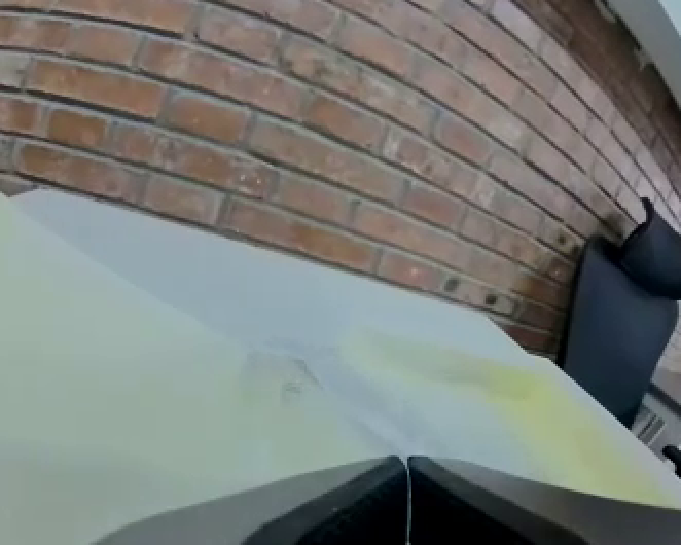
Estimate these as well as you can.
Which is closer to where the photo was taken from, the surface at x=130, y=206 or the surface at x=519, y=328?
the surface at x=130, y=206
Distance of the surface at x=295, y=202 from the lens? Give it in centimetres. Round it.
47 centimeters
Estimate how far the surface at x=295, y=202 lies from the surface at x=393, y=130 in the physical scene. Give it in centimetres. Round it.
18 centimeters
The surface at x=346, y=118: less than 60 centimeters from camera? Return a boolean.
true
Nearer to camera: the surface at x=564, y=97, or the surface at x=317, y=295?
the surface at x=317, y=295
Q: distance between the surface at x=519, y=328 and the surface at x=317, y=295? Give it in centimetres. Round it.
51 centimeters
